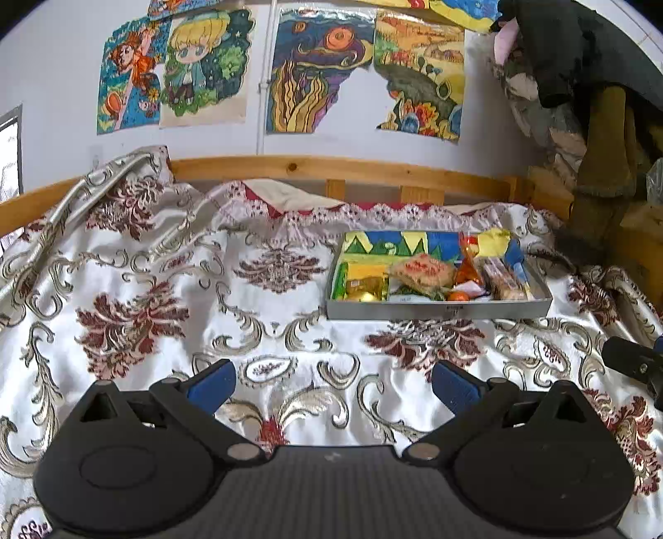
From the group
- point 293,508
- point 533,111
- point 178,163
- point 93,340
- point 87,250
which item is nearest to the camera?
point 293,508

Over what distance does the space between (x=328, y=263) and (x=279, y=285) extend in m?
0.118

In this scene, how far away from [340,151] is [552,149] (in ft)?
1.766

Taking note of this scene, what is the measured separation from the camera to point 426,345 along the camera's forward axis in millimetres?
346

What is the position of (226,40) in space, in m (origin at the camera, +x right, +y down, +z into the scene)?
(-0.291, -0.663, 0.585)

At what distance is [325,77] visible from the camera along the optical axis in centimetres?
65.9

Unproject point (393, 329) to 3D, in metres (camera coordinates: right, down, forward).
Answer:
(0.081, 0.058, 0.420)

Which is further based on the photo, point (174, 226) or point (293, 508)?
point (174, 226)

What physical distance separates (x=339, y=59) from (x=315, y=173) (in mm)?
328

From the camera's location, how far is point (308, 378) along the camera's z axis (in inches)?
11.44

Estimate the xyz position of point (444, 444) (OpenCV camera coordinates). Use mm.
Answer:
(25, 36, 61)

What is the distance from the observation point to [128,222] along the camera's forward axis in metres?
0.474

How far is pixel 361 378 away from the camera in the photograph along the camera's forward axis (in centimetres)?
30.4

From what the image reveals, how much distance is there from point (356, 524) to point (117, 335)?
37.6 centimetres

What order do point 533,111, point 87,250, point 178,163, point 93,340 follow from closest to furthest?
point 93,340 < point 87,250 < point 533,111 < point 178,163

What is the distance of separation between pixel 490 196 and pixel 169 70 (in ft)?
3.177

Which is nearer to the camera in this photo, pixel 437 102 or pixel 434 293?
pixel 434 293

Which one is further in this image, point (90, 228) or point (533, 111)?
point (533, 111)

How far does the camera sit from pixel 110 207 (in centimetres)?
44.8

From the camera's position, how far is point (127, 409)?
0.065m

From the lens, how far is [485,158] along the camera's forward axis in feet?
2.491

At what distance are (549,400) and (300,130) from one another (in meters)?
0.800

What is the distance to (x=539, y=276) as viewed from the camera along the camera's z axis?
1.425 ft
